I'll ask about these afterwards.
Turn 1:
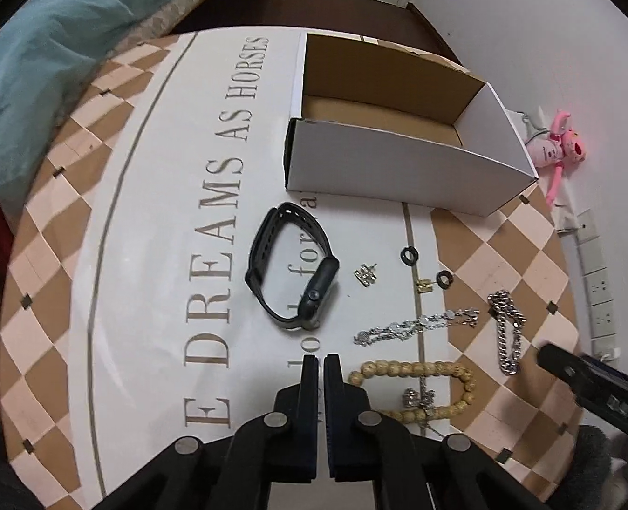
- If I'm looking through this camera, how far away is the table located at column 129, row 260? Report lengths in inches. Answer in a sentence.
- The table located at column 129, row 260 sits about 6.5 in away.
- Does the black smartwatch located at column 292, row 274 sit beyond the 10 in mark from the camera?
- no
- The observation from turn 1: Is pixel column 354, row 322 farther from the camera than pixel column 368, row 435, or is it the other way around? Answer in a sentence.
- I'd go with pixel column 354, row 322.
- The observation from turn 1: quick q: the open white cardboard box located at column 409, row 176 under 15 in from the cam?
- yes
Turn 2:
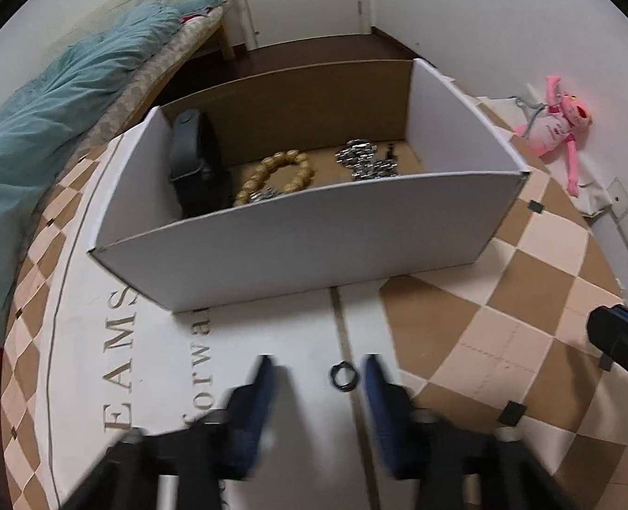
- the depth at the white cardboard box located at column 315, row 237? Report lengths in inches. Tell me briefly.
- Roughly 4.2 in.
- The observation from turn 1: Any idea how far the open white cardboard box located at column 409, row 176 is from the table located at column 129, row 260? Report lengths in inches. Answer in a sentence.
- They're about 7.8 in apart.
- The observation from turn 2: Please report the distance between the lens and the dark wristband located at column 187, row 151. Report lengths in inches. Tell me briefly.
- Around 5.7 in.
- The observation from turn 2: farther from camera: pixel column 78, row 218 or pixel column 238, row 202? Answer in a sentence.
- Pixel column 78, row 218 is more distant.
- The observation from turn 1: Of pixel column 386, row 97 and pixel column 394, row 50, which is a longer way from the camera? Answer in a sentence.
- Pixel column 386, row 97 is the more distant one.
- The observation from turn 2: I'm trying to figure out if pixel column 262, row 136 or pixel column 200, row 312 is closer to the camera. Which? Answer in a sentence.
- Pixel column 200, row 312 is closer.
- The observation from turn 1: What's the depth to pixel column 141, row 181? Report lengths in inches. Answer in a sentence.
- I'd say 7.4 in.
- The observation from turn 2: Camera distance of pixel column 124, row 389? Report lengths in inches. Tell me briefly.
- Roughly 5.0 in.
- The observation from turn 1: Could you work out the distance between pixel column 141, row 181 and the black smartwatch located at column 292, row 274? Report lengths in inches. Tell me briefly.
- approx 5.5 in
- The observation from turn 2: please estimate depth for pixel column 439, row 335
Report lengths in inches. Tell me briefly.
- Roughly 5.0 in.
